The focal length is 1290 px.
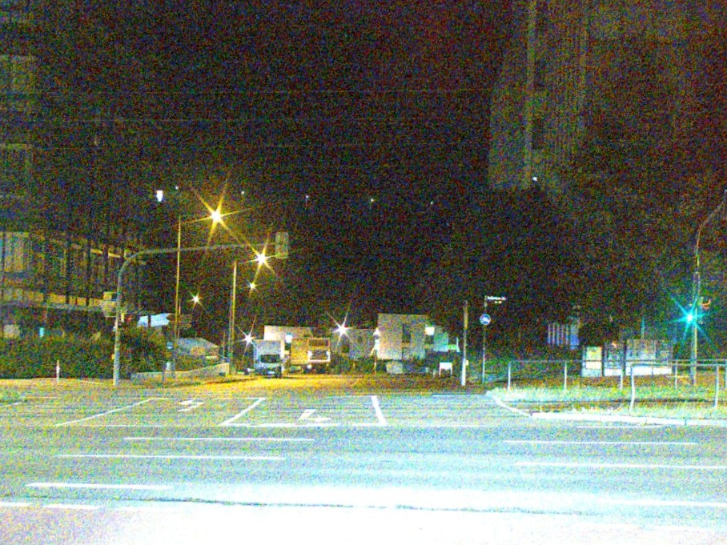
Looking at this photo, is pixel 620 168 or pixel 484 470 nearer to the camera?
pixel 484 470

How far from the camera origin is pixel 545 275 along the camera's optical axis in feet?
189

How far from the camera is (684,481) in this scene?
1488 centimetres

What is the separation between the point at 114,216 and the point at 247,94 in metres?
45.3

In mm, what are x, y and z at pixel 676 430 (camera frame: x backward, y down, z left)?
(-21678, 2577, -5338)

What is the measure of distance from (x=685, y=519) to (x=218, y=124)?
21841 mm

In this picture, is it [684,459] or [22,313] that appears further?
[22,313]

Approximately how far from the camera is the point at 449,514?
11.9m

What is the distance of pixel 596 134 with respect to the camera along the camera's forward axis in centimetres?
5268

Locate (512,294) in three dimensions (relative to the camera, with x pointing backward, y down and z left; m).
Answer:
(-57.78, 0.97, -6.71)

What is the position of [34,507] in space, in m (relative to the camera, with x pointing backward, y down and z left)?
(-11.92, 2.04, 2.99)

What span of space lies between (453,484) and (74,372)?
146 feet

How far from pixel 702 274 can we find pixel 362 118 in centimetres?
2405

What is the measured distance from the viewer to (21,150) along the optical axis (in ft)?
198

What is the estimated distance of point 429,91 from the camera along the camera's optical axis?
2778 cm

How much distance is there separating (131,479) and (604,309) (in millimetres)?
38824

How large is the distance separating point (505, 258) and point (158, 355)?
2101cm

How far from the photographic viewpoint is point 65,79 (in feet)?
215

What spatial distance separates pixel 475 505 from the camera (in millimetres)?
12615

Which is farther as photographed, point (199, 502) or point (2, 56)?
point (2, 56)

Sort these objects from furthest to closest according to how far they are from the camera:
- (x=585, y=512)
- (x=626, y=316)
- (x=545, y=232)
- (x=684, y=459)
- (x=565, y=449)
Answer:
(x=545, y=232) → (x=626, y=316) → (x=565, y=449) → (x=684, y=459) → (x=585, y=512)

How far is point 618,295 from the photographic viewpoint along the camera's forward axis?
52465 mm

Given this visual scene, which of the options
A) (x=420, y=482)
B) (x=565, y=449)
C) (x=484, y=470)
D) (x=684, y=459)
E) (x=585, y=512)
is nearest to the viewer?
(x=585, y=512)
